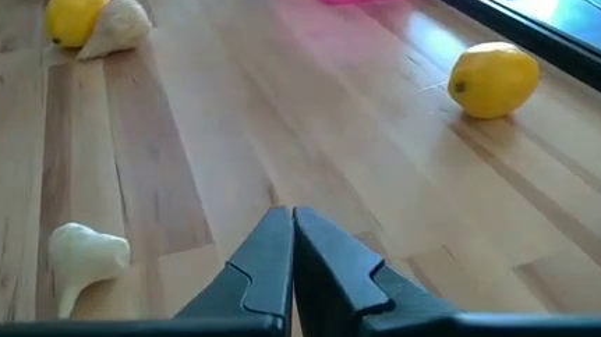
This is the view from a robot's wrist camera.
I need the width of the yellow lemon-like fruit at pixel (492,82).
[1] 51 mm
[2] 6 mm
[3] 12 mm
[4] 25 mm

1

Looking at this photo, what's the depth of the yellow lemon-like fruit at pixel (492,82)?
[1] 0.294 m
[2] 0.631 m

1

